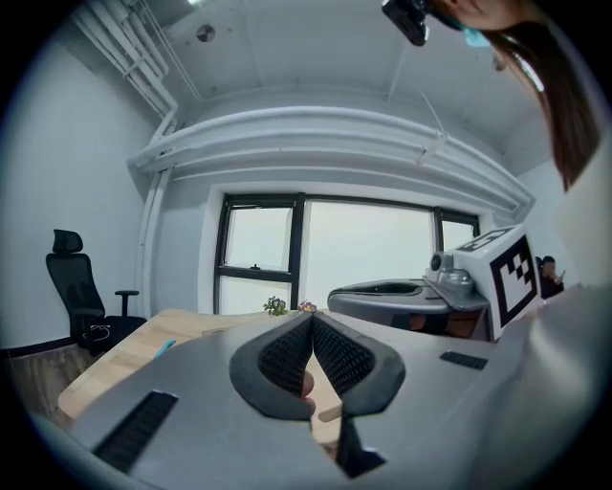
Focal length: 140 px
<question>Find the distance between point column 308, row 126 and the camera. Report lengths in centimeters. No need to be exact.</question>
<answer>87</answer>
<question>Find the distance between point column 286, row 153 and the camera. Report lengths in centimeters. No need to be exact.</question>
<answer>119</answer>
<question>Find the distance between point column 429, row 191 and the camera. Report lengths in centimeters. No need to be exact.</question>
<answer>117</answer>
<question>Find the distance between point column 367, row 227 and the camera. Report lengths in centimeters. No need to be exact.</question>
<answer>149</answer>
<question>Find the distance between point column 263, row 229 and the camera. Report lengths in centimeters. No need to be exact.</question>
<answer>153</answer>
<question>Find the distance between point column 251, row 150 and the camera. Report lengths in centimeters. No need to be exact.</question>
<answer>107</answer>
